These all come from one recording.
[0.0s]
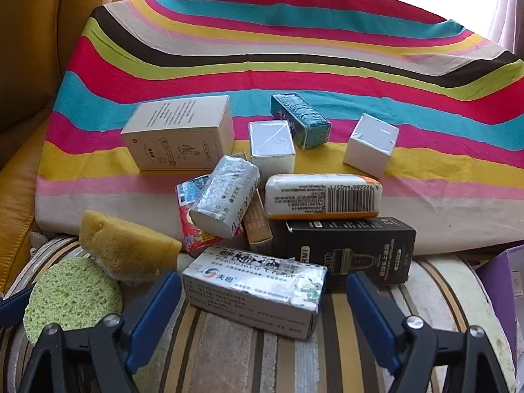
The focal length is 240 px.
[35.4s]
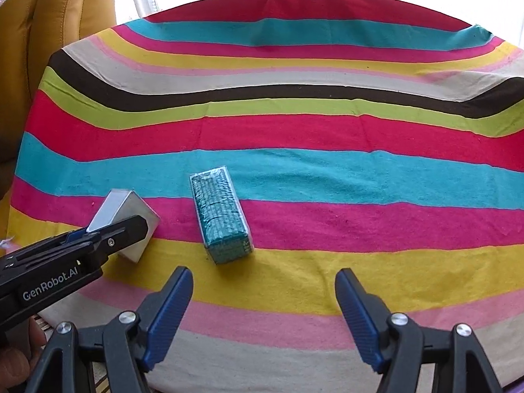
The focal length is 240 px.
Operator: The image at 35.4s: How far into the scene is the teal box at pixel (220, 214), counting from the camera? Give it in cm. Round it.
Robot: ~16 cm
